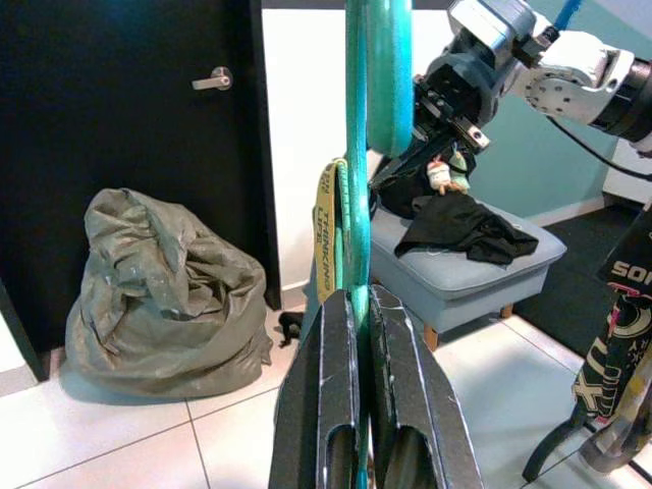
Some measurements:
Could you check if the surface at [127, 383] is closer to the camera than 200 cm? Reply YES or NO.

YES

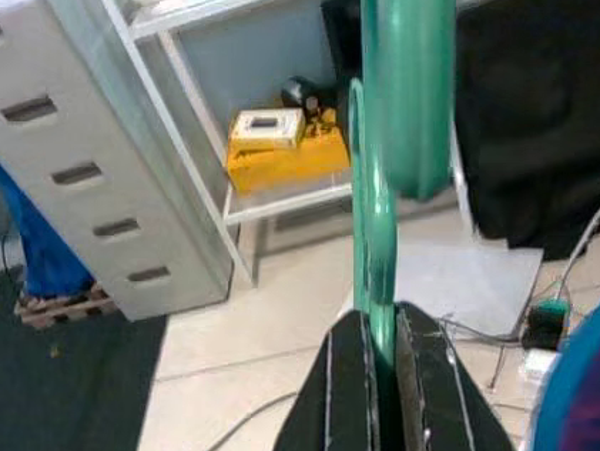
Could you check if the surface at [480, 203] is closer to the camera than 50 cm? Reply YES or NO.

NO

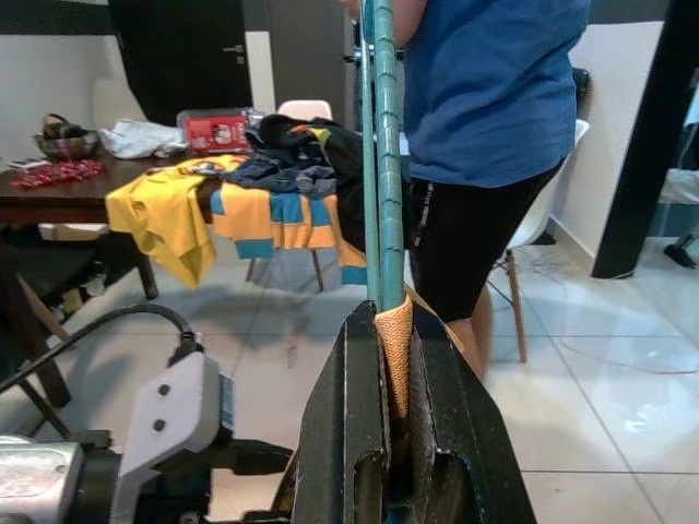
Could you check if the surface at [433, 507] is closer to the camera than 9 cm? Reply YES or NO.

YES

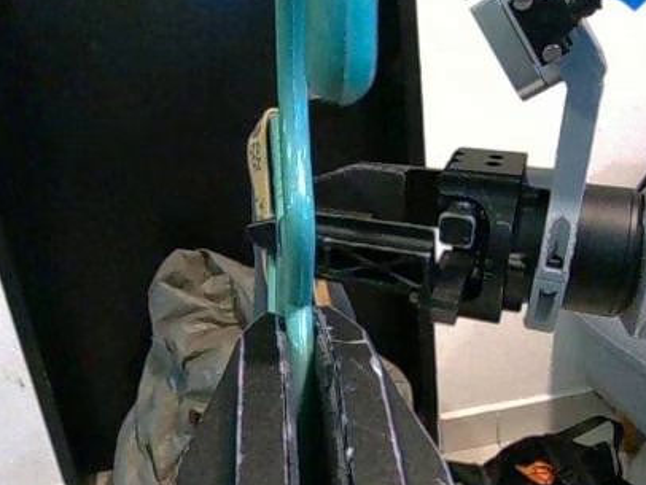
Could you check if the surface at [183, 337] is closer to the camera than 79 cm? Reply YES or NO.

NO

